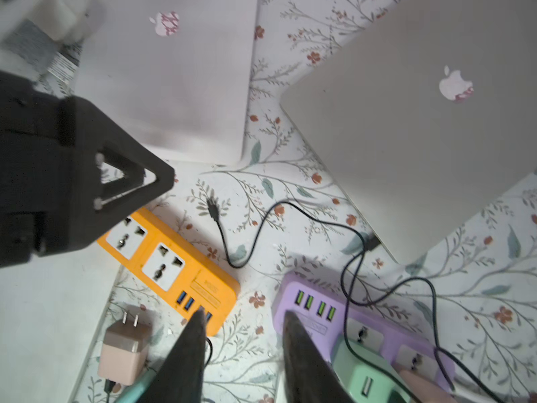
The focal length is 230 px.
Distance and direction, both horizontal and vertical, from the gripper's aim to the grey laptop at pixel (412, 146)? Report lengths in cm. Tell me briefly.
Roughly 17.5 cm right and 2.7 cm up.
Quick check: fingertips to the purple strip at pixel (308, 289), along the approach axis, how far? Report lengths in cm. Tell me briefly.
Approximately 9.3 cm.
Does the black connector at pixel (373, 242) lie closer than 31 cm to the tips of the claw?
Yes.
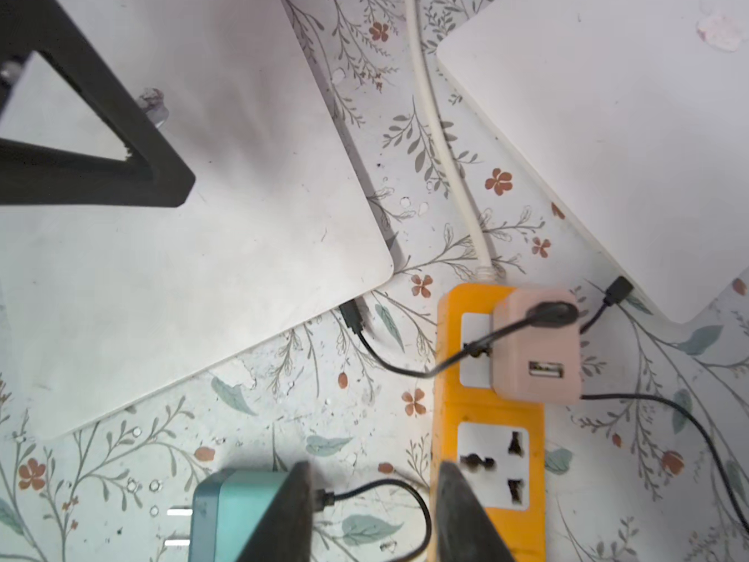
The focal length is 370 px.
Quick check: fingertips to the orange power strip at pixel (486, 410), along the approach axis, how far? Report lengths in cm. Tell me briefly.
Approximately 7.2 cm.
